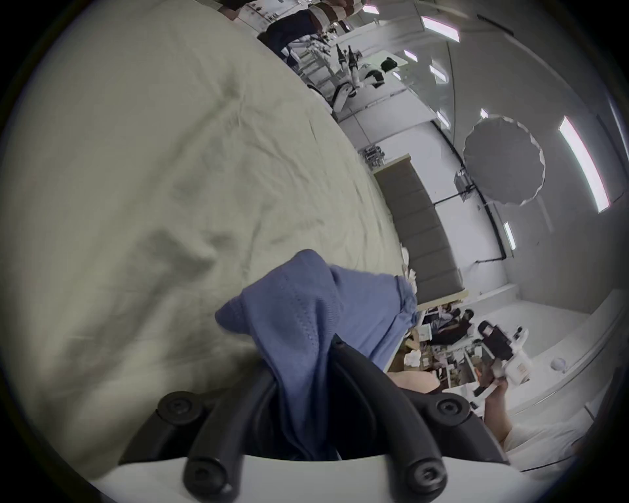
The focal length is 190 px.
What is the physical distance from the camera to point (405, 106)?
2.306 metres

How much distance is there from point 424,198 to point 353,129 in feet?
8.198

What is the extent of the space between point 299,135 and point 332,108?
2.703 metres

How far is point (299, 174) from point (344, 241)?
13.5cm

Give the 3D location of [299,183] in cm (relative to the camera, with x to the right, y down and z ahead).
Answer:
(-2.1, -9.5, 24.4)

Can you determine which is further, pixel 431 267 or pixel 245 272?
pixel 431 267

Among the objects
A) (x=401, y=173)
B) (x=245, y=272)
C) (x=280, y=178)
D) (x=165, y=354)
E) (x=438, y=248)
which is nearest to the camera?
(x=165, y=354)

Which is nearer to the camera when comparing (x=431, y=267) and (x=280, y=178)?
(x=280, y=178)

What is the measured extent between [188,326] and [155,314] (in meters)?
0.021

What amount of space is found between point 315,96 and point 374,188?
67.1 centimetres

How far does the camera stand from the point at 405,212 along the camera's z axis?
1.276 metres

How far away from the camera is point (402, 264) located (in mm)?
999

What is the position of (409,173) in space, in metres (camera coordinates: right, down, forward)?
(0.767, -0.641, 1.291)

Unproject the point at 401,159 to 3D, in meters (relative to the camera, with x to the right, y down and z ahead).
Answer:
(0.734, -0.788, 1.346)

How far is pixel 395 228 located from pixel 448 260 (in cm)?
45.8

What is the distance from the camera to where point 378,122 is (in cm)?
258.9

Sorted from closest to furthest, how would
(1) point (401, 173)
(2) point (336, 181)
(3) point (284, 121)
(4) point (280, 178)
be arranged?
(4) point (280, 178) < (3) point (284, 121) < (2) point (336, 181) < (1) point (401, 173)

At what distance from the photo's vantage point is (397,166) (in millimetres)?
1361

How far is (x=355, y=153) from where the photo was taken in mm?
1005

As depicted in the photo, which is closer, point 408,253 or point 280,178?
point 280,178

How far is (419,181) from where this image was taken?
1247 mm

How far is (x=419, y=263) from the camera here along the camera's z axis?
3.848 feet

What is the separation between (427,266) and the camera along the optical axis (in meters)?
1.141
